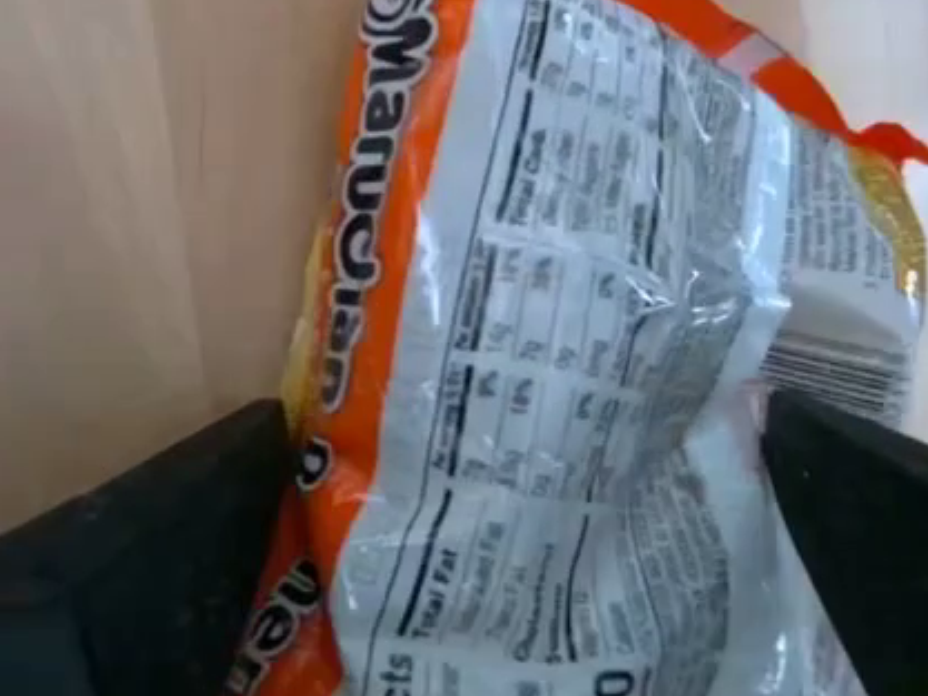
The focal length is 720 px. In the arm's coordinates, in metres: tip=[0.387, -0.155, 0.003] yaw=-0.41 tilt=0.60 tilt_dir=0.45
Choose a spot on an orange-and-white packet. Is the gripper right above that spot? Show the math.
Orange-and-white packet: pixel (601, 396)
Going straight down, the gripper lands at: (523, 433)
Offset right in the picture ≈ 0.001 m
Offset up in the picture ≈ 0.006 m
Picture right, in the arm's axes = (cos(yaw), sin(yaw)) = (cos(-0.41), sin(-0.41)) = (0.917, -0.399)
Picture up, in the arm's axes = (-sin(yaw), cos(yaw)) = (0.399, 0.917)
Move = offset right × picture right + offset up × picture up = 0.001 × (0.917, -0.399) + 0.006 × (0.399, 0.917) = (0.003, 0.005) m
New position = tip + move = (0.387, -0.155) + (0.003, 0.005) = (0.390, -0.150) m
Length of the move = √(0.003² + 0.005²) = 0.006 m
Lined up (within 0.02 m)? 0.006 < 0.02, so yes
